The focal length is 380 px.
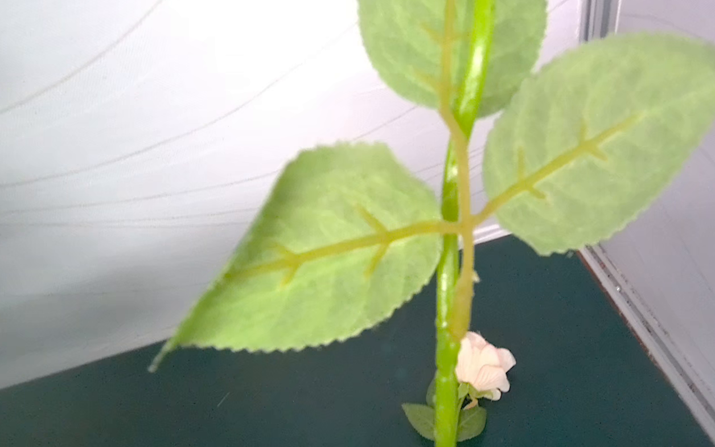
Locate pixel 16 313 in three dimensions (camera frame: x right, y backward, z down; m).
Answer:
(-0.496, -0.676, 0.131)

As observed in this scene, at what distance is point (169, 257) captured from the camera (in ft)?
2.04

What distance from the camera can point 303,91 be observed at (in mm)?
485

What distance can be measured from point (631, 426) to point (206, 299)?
1.539 feet

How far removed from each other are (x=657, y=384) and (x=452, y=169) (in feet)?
1.56

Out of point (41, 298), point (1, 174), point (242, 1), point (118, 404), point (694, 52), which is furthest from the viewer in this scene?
point (41, 298)

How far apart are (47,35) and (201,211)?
0.21 m

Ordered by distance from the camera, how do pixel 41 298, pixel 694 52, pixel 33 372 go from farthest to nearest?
1. pixel 33 372
2. pixel 41 298
3. pixel 694 52

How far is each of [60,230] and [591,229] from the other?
667mm

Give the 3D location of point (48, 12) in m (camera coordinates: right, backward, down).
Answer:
(-0.277, -0.440, -0.178)

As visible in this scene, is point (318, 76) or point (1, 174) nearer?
point (318, 76)

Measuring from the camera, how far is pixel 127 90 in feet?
1.58

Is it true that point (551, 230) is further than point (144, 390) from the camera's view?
No

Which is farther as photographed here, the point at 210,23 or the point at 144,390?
the point at 144,390

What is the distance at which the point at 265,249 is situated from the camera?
71mm

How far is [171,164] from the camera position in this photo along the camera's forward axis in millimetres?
533

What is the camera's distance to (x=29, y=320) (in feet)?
2.25

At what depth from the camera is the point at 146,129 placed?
506mm

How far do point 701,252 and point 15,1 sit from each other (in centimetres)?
70.6

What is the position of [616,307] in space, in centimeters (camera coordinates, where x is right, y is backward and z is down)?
(34.9, -45.3, 10.4)

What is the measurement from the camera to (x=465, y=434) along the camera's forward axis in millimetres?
401

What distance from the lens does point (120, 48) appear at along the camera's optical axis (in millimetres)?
458
